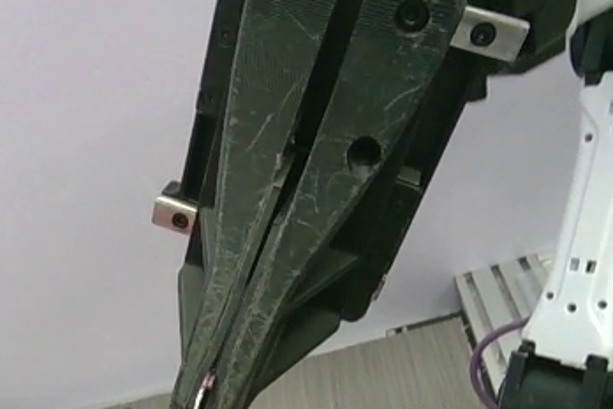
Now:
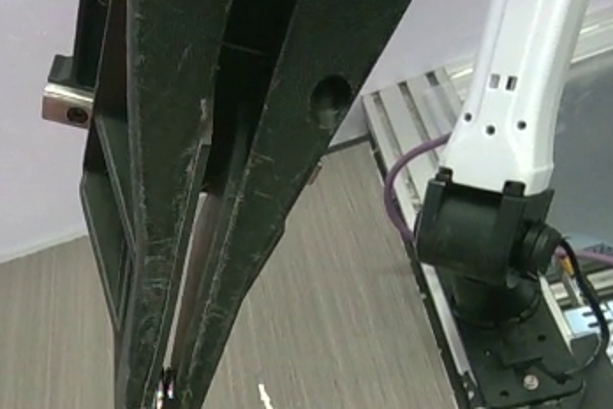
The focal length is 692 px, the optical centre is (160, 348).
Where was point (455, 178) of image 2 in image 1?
[538, 351]
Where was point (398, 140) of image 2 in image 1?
[490, 317]
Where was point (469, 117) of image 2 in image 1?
[551, 295]
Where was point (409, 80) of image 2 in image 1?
[501, 264]
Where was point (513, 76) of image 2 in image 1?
[592, 260]
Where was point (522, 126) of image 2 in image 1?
[603, 305]
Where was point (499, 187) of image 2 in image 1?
[582, 361]
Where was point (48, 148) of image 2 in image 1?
[157, 307]
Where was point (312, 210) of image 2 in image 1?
[402, 379]
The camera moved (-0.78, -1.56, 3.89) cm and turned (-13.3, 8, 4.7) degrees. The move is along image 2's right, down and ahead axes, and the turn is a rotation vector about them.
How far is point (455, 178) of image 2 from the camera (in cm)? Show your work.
Same point in image 1: (538, 351)
Lens distortion: small
Corrected for the turn = (538, 351) rotated by (13.3, -8, -4.7) degrees = (422, 166)
Disparity in x = 422 - 455 = -33 px
Pixels from centre = 422 - 160 = 262 px
Depth = (focal length * move right - pixels from centre * move ahead) / disparity = (692 * (-0.78) - 262 * 3.89) / (-33) = (-539.76 - 1019.18) / (-33) = -1558.94 / (-33) = 47.2 cm
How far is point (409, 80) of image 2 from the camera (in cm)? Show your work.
Same point in image 1: (501, 264)
Lens distortion: small
Corrected for the turn = (501, 264) rotated by (13.3, -8, -4.7) degrees = (390, 78)
Disparity in x = 390 - 409 = -19 px
Pixels from centre = 390 - 160 = 230 px
Depth = (focal length * move right - pixels from centre * move ahead) / disparity = (692 * (-0.78) - 230 * 3.89) / (-19) = (-539.76 - 894.7) / (-19) = -1434.46 / (-19) = 75.5 cm
